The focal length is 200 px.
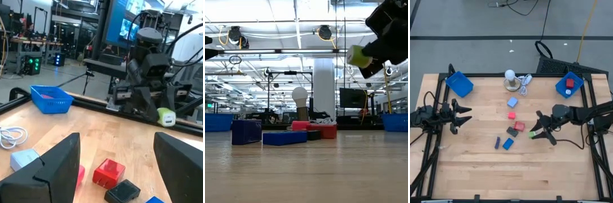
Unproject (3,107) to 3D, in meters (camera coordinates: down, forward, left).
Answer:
(0.018, 0.592, 0.299)

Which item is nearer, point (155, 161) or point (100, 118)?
point (155, 161)

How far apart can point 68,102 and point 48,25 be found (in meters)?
4.98

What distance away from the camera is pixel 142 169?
0.45 meters

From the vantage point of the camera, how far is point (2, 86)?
128.55 inches

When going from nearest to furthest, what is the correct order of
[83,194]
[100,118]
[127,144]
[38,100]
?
[83,194] → [127,144] → [38,100] → [100,118]

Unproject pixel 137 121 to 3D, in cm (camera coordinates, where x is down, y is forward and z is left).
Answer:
(7.7, 76.3, -13.9)

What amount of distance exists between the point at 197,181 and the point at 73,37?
545.4 centimetres

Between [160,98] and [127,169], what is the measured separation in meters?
0.17

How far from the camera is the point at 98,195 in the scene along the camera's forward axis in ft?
1.12

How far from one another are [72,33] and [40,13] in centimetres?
93.8

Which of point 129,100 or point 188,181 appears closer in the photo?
point 188,181

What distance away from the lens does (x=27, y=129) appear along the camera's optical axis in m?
0.52

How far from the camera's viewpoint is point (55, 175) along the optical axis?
0.06 meters

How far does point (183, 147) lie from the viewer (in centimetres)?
8.3

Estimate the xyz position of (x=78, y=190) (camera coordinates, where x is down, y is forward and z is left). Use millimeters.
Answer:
(158, 342, 41)

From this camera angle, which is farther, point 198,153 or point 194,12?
point 194,12

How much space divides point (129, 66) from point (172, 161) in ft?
1.43

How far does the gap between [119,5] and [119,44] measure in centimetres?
23.2

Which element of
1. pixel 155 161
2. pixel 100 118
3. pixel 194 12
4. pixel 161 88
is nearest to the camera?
pixel 161 88

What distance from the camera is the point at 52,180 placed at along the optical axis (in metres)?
0.06

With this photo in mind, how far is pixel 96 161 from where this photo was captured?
0.44m

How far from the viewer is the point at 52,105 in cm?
63.3
